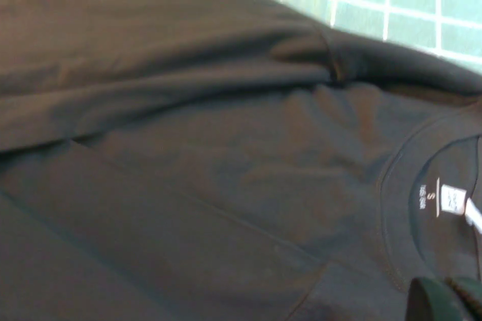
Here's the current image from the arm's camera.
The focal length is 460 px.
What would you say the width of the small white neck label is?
approximately 2.0 cm

